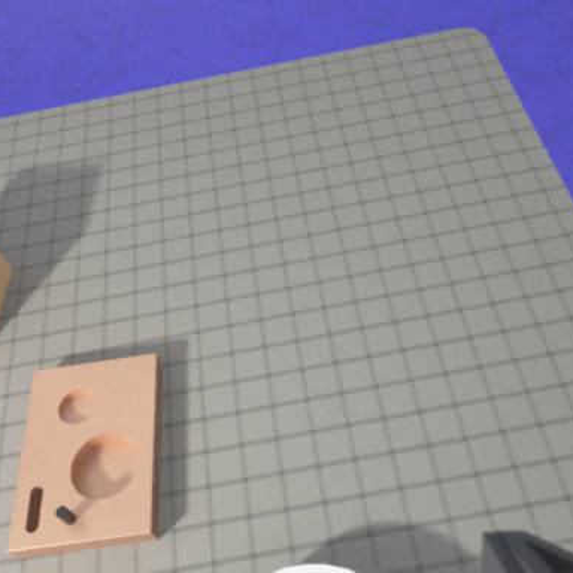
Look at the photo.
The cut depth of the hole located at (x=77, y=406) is 0.6 centimetres.
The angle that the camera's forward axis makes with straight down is 37 degrees.
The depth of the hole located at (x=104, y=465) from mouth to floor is 1.0 centimetres.
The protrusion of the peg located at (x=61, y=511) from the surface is 1.1 centimetres.
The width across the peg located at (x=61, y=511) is 0.6 centimetres.
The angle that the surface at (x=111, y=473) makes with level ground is 0 degrees.
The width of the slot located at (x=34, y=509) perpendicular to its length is 0.7 centimetres.
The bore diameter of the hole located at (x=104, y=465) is 3.5 centimetres.
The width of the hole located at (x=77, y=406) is 2.1 centimetres.
